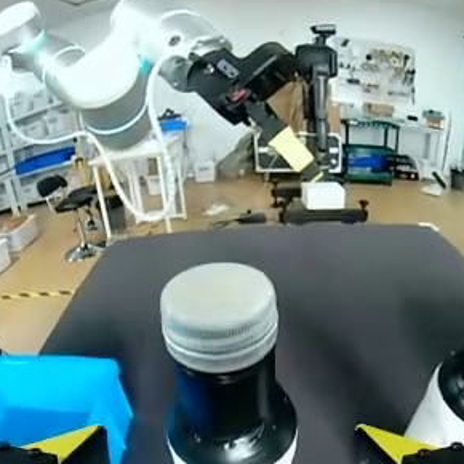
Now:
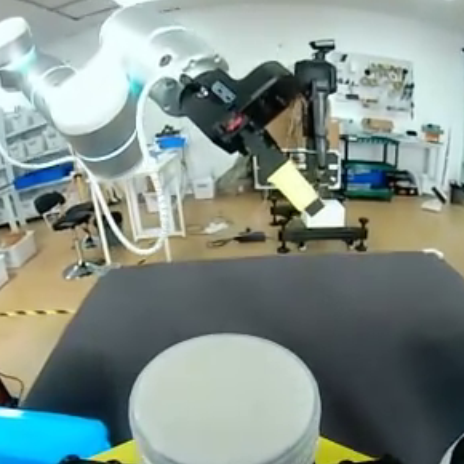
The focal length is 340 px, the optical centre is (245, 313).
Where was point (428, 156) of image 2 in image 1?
[428, 141]
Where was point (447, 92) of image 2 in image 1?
[448, 79]
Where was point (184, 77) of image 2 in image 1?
[193, 55]
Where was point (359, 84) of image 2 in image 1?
[360, 68]
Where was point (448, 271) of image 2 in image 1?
[443, 242]
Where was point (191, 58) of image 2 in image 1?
[198, 39]
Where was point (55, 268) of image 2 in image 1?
[57, 250]
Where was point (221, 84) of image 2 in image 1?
[226, 61]
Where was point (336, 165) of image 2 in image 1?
[337, 148]
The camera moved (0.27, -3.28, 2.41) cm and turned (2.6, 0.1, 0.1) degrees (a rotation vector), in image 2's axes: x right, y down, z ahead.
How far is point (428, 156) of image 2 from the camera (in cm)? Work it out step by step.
Match in image 1: (428, 141)
Lens distortion: too large to triangulate
Depth by eye ≈ 370.1 cm
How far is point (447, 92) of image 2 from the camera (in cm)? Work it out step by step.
Match in image 1: (448, 79)
Lens distortion: too large to triangulate
Depth by eye ≈ 323.6 cm
